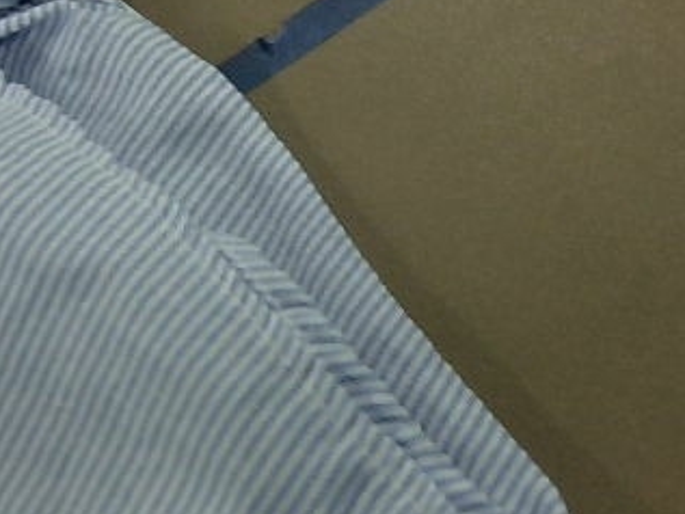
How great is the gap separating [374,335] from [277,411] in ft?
0.084

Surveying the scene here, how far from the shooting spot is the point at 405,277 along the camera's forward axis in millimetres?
184

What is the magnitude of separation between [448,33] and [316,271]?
0.055m

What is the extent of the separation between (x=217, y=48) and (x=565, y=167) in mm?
79

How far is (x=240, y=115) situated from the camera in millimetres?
190

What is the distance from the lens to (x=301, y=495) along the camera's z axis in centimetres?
16.0

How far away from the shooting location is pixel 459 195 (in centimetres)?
18.5

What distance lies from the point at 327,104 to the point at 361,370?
5.9 centimetres

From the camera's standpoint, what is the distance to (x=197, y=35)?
21.3cm

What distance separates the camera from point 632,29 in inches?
7.29

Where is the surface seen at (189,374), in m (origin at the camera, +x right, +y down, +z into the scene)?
(-0.025, 0.019, 0.164)

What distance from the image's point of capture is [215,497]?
0.163 metres

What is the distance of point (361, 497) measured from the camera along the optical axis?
160 millimetres

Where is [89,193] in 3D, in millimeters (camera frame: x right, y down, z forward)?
(-44, -11, 174)

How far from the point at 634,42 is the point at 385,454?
0.089 meters

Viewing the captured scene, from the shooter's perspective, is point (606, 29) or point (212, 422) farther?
point (606, 29)

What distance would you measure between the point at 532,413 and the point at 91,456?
0.074 m

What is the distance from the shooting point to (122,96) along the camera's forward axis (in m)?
0.199

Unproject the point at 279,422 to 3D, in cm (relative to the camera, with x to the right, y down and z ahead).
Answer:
(-1.0, 2.6, 16.1)

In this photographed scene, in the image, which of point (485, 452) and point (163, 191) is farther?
point (163, 191)
